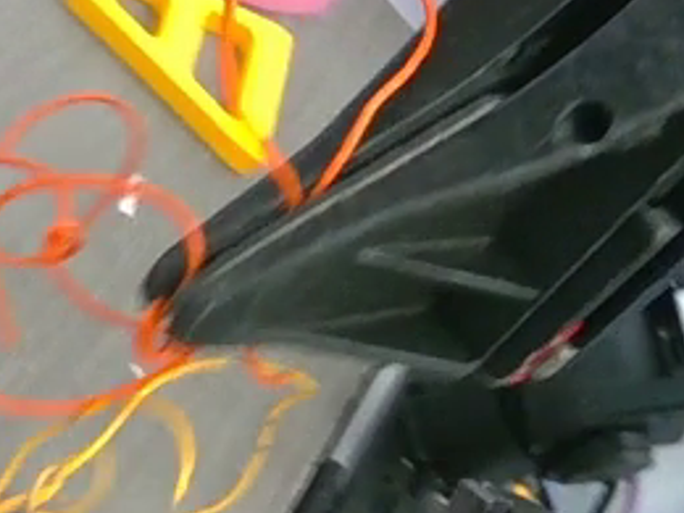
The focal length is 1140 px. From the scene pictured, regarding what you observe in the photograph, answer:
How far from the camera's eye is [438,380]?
1.920ft

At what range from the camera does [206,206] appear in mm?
566

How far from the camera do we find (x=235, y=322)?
0.677 feet

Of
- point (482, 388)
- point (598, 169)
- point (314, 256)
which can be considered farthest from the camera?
point (482, 388)

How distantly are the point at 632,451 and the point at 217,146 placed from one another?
0.801 ft

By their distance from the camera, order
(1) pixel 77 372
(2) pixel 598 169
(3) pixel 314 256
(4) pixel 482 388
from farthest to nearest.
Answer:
(4) pixel 482 388 → (1) pixel 77 372 → (2) pixel 598 169 → (3) pixel 314 256

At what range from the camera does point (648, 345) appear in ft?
1.630

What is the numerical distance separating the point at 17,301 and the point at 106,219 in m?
0.067

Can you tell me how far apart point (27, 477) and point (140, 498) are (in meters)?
0.054

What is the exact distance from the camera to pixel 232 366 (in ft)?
1.758

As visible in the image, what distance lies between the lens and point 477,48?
219 mm

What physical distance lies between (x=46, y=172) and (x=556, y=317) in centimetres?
31.8

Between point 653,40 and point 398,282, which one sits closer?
point 653,40

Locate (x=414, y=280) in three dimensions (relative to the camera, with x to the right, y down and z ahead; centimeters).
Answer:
(1.3, 0.5, 23.3)

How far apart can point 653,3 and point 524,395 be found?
0.332 metres

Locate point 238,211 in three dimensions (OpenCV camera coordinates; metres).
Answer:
(-0.019, -0.008, 0.209)

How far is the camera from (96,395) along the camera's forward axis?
47.1cm

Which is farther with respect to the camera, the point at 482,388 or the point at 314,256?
the point at 482,388

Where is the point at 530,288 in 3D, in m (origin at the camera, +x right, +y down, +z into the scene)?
(0.036, 0.007, 0.239)

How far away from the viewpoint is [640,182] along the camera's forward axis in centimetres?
22.6

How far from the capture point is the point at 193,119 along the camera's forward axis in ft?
1.886
